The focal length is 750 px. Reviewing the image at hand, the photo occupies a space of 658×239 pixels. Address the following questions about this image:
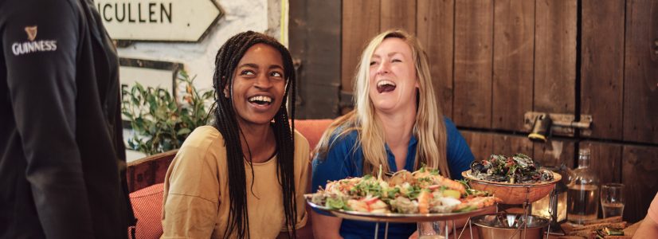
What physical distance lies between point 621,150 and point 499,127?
63cm

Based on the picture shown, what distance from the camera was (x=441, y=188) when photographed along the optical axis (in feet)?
6.79

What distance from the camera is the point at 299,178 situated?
8.88 feet

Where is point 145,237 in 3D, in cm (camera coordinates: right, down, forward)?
(-66, 43, 270)

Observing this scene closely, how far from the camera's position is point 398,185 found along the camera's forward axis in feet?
6.93

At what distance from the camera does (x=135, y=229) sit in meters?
2.62

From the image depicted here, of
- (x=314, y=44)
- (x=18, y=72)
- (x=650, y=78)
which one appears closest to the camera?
(x=18, y=72)

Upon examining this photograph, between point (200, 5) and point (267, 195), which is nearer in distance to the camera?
point (267, 195)

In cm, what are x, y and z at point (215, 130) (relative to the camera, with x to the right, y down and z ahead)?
(-38, 4, 251)

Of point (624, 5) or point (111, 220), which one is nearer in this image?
point (111, 220)

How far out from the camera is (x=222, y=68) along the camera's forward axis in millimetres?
2578

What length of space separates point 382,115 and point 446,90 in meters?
1.17

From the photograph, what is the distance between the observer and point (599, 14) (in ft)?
11.4

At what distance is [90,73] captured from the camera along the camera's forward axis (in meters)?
1.65

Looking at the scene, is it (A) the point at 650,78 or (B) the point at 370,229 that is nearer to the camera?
(B) the point at 370,229

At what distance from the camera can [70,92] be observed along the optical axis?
156 centimetres

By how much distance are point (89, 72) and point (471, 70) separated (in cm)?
264

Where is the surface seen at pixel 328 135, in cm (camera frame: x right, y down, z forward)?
(0, 6, 299)

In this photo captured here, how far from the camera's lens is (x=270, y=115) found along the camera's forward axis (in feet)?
8.38

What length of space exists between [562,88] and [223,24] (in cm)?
221

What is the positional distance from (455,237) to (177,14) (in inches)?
129

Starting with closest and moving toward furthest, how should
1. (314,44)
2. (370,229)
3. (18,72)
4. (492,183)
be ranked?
(18,72) → (492,183) → (370,229) → (314,44)

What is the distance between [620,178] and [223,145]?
2.02 m
